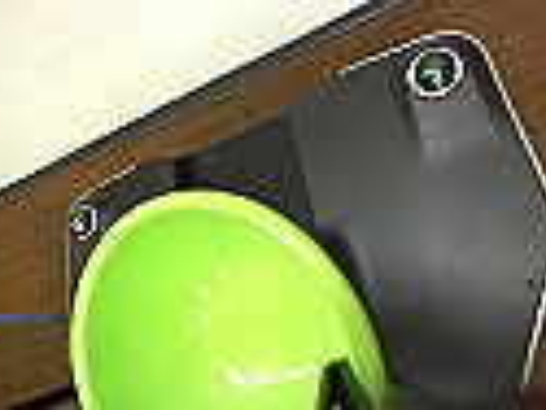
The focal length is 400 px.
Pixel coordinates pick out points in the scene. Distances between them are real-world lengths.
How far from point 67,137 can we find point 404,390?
3.092 ft

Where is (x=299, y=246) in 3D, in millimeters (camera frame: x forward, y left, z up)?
(137, -9, -14)

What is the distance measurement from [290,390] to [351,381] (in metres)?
0.056

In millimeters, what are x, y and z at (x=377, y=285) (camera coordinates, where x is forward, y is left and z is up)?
(405, -109, -84)

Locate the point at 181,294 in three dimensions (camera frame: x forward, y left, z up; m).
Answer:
(0.172, 0.039, -0.039)

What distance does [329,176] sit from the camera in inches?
18.03

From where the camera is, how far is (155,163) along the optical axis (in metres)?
0.609

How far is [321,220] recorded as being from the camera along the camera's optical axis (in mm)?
450

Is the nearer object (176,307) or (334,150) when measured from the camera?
(176,307)

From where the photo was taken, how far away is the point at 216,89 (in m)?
0.808

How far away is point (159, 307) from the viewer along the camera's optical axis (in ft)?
0.551

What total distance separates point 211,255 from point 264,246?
24mm

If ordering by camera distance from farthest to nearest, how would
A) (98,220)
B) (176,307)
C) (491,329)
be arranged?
(98,220) > (491,329) > (176,307)

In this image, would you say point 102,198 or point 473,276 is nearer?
point 473,276

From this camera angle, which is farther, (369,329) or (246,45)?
(246,45)

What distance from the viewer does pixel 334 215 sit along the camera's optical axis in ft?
1.457

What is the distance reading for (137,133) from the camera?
0.873 metres

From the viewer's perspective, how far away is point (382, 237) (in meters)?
0.415

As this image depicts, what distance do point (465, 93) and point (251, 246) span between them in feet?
1.148

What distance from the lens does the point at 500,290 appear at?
0.351 m

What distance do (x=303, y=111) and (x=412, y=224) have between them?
196 mm

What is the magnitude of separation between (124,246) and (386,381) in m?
0.107

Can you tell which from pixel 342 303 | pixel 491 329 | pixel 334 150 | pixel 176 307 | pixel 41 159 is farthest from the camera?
pixel 41 159
